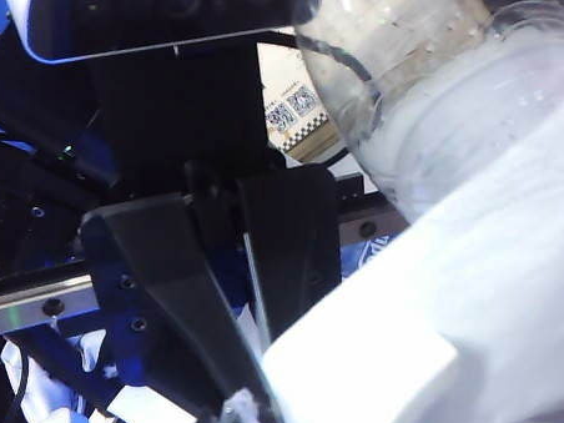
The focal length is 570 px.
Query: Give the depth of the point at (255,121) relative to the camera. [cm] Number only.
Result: 17.4
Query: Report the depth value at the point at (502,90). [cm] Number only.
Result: 11.1
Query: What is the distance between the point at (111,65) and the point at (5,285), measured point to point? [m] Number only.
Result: 0.082
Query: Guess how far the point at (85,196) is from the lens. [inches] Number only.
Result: 10.2
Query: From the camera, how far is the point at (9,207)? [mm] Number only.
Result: 260
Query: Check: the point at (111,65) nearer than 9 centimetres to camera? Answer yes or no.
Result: no
